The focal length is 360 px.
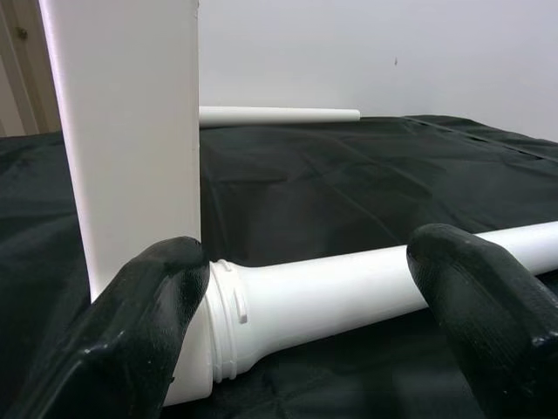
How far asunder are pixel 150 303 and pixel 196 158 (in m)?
0.049

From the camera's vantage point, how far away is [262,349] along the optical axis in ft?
0.425

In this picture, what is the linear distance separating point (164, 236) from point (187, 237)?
1.7 centimetres

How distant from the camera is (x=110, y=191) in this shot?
0.318 ft

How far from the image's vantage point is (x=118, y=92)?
0.087m

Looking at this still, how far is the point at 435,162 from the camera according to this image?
42.6cm

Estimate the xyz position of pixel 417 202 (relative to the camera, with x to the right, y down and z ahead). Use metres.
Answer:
(0.117, -0.005, 0.305)

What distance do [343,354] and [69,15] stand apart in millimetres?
147

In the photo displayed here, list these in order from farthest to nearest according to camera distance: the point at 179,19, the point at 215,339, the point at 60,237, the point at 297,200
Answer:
the point at 297,200
the point at 60,237
the point at 215,339
the point at 179,19

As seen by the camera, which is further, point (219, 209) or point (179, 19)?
point (219, 209)

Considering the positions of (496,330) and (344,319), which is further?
(344,319)

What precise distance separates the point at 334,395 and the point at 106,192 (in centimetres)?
10.8

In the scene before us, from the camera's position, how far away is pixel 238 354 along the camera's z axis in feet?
0.403

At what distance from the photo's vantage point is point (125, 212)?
0.100 meters

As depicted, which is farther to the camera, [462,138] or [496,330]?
[462,138]

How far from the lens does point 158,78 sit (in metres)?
0.089

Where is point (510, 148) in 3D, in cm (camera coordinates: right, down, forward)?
(33.5, -8.8, 51.4)

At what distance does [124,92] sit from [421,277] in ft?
0.297

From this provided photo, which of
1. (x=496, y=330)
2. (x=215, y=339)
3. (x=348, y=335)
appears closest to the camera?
(x=496, y=330)

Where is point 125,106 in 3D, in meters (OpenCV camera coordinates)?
(-0.040, -0.026, 0.089)

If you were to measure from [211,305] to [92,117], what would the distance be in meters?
0.068

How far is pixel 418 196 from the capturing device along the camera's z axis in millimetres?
319

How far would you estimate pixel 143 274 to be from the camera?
7.0cm
